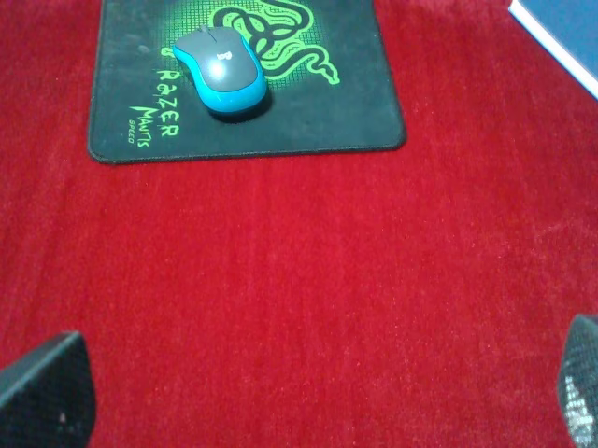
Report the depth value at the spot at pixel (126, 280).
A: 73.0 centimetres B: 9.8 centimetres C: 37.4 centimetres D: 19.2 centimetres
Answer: C
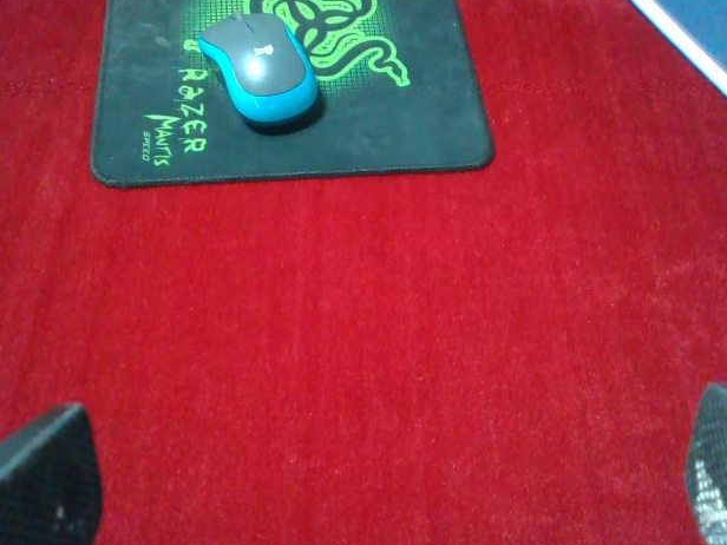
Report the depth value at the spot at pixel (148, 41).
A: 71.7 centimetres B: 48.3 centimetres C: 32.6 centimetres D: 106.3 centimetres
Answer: B
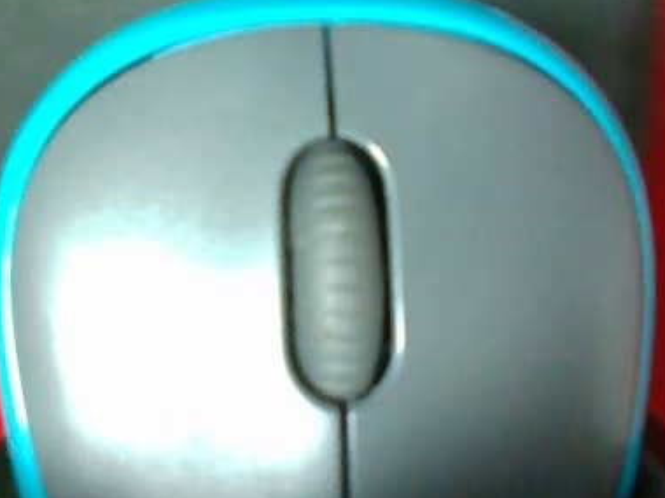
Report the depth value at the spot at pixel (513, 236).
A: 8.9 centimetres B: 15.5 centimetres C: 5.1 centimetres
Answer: A
